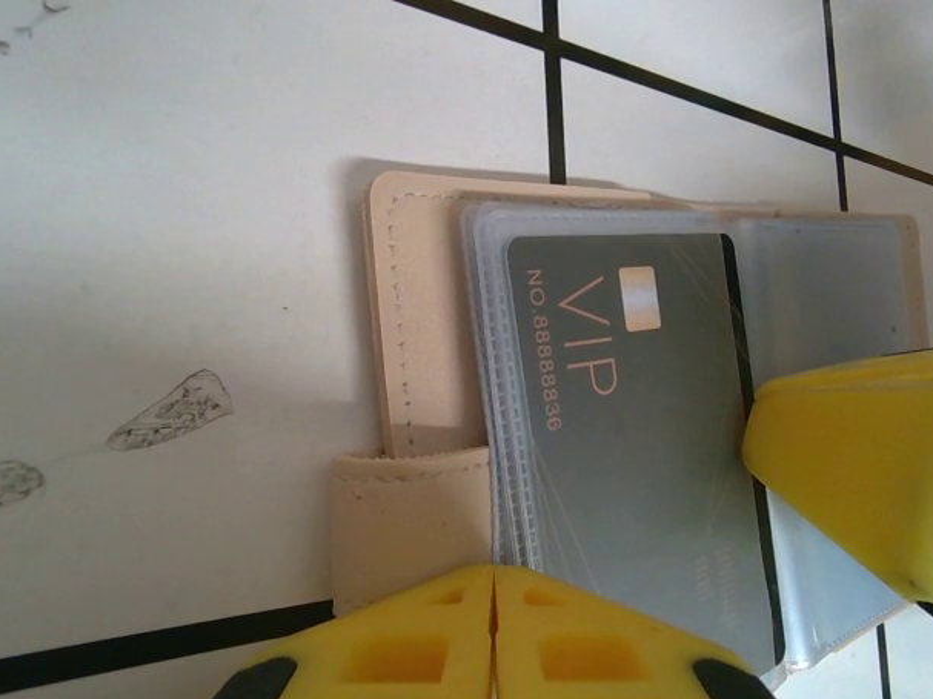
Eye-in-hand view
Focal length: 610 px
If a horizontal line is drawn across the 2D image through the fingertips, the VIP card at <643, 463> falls above it.
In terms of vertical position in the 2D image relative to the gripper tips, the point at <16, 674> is further down.
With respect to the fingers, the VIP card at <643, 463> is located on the right.
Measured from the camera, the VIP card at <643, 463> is 10.3 cm away.
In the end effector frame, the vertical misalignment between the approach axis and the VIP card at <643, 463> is 1.3 cm up.
